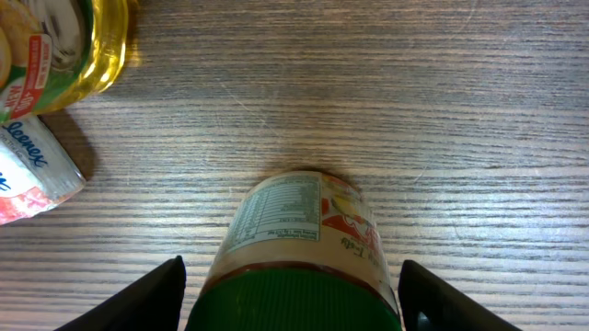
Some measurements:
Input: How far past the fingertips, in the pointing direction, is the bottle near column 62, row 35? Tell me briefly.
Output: 23 mm along the approach axis.
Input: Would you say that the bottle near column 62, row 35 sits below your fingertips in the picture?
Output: No.
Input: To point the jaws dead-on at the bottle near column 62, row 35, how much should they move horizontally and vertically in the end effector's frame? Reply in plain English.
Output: Needs 68 mm left and 70 mm up to point at the bottle near column 62, row 35.
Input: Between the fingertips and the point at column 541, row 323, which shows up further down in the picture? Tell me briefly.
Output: In the picture, the point at column 541, row 323 appears further down.
